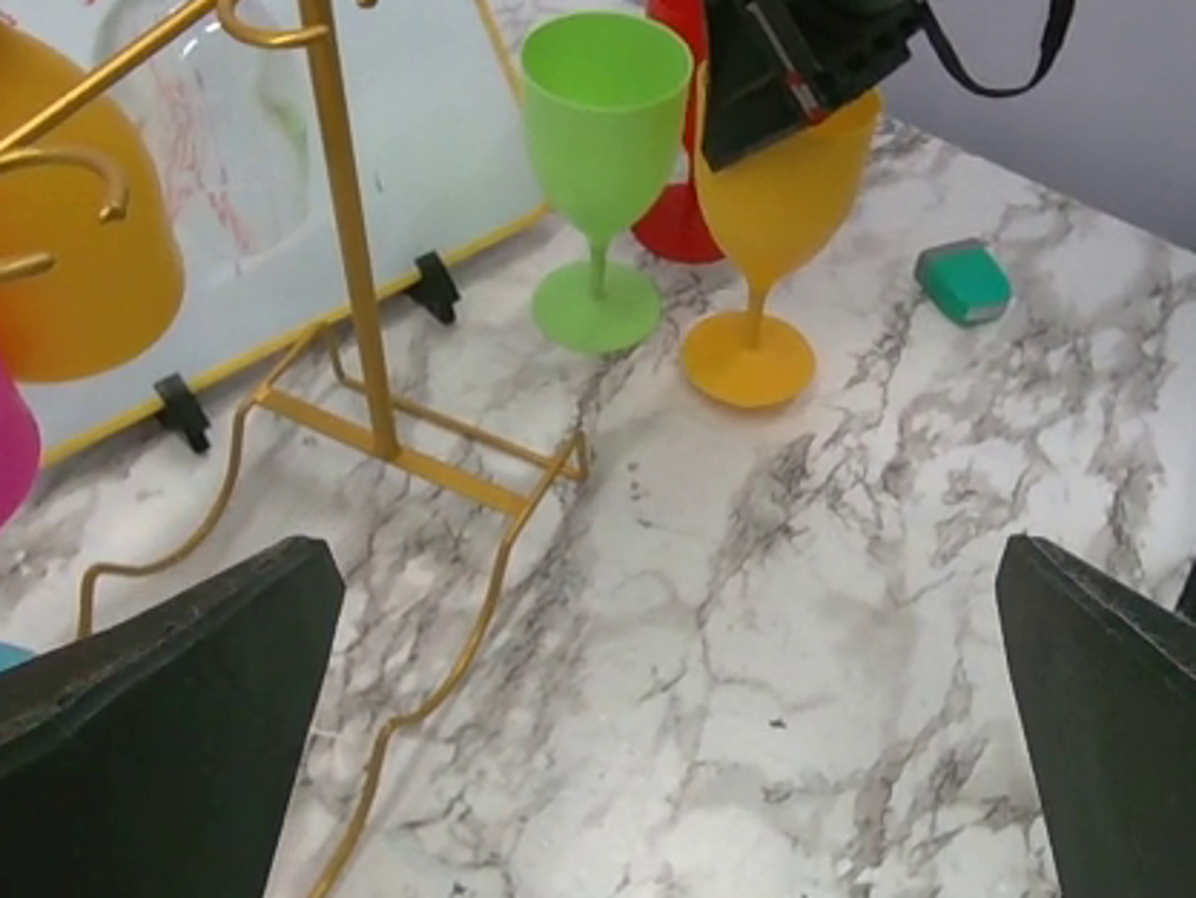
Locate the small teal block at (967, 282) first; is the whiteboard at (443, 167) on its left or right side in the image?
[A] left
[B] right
A
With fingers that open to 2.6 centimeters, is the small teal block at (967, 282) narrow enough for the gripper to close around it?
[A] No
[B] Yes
A
